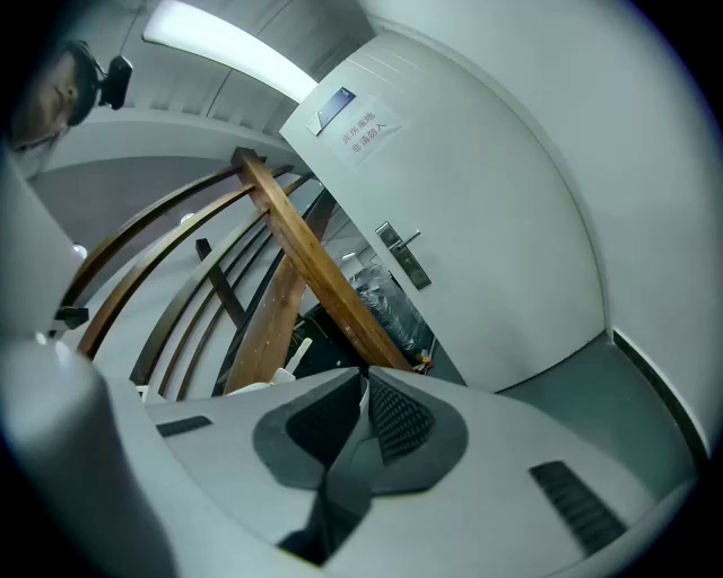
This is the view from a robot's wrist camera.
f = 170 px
- camera depth of the lock plate at (404, 256): 75.7 cm
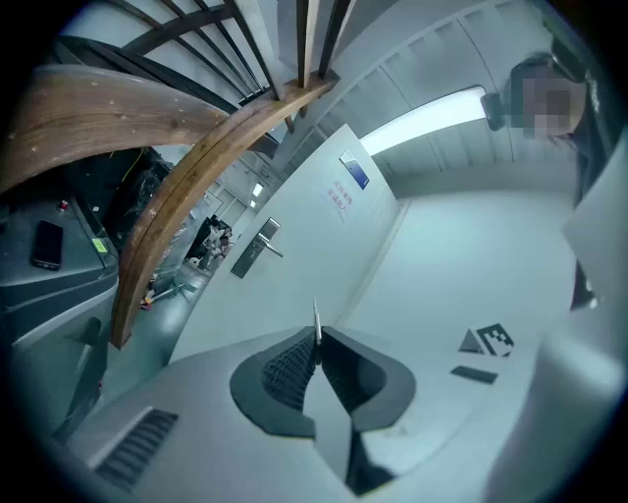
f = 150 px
- camera depth of point (368, 156): 100.4 cm
